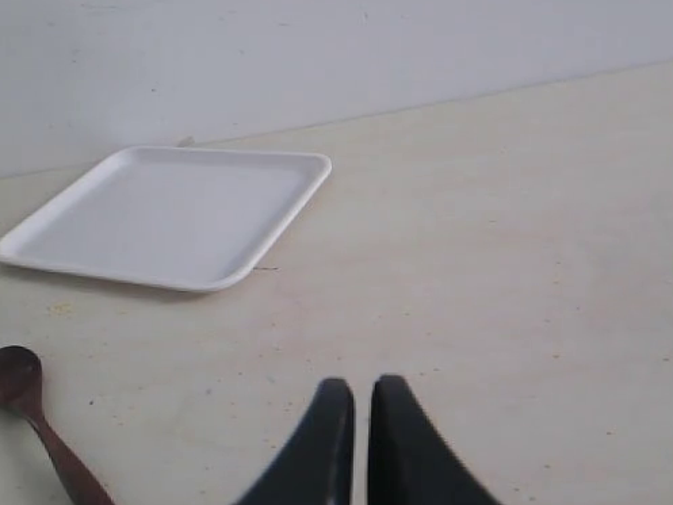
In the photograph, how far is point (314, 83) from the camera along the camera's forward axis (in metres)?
0.67

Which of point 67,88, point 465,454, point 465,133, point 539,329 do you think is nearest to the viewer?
point 465,454

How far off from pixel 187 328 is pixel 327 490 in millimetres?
399

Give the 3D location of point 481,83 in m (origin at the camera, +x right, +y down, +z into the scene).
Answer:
(0.144, -0.169, 0.660)

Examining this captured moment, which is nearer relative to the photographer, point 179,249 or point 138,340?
point 138,340

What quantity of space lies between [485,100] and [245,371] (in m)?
0.39

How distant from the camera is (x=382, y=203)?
1.781 ft

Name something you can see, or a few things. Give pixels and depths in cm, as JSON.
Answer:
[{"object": "tabletop", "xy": [545, 290], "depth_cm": 42.0}, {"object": "wooden spoon", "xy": [45, 439], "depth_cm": 39.8}, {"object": "white tray", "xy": [167, 214], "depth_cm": 59.5}]

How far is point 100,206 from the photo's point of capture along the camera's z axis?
63.6 centimetres

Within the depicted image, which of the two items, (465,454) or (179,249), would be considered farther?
(179,249)

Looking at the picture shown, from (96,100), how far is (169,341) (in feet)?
1.10

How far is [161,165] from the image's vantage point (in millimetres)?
680

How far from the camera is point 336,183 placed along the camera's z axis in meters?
0.58

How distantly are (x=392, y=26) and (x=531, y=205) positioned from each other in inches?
9.40

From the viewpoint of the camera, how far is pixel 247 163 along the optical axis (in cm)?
64.1

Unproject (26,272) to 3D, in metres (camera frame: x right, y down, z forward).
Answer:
(-0.256, 0.017, 0.569)

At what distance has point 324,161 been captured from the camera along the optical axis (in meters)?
0.60

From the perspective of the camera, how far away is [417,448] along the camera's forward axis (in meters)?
0.09
